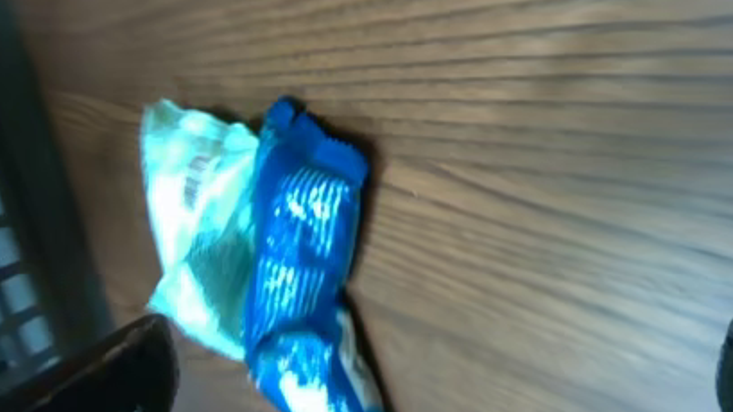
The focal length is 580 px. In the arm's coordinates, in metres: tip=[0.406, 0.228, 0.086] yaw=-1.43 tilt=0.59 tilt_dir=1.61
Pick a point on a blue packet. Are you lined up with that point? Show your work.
Blue packet: at (312, 378)
Where the gripper would land: (627, 159)
Offset right in the image ≈ -0.114 m
Offset up in the image ≈ -0.122 m
Image right, in the arm's axes = (cos(yaw), sin(yaw)) = (cos(-1.43), sin(-1.43)) = (0.140, -0.990)
Image up, in the arm's axes = (-sin(yaw), cos(yaw)) = (0.990, 0.140)
Move = offset right · image right + offset up · image up = -0.114 · (0.140, -0.990) + (-0.122) · (0.990, 0.140) = (-0.137, 0.096) m
Goal = tip + move = (0.406, 0.228) + (-0.137, 0.096) = (0.269, 0.324) m
Distance to move = √((-0.137)² + 0.096²) = 0.167 m
Lined up (within 0.02 m)? 0.167 ≥ 0.02, so no
